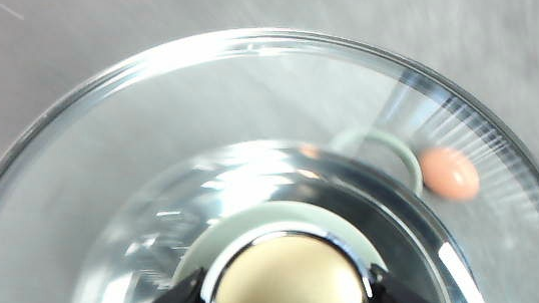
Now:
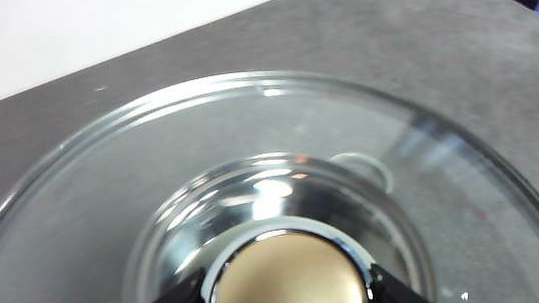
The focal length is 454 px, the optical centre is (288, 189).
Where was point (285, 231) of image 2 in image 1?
moved
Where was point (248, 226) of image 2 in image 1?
moved
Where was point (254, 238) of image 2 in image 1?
moved
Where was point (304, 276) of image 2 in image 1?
moved
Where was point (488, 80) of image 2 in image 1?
out of view
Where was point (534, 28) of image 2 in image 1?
out of view
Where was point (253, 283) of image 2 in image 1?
moved
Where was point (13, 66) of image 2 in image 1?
out of view
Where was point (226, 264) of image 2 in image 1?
moved
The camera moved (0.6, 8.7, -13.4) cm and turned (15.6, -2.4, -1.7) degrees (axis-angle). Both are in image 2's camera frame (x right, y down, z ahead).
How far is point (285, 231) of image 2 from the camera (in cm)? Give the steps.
Match in image 1: it moved, so can't triangulate
Estimated depth ≈ 11.4 cm
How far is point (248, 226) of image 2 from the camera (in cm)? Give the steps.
Match in image 1: it moved, so can't triangulate
Estimated depth ≈ 11.5 cm
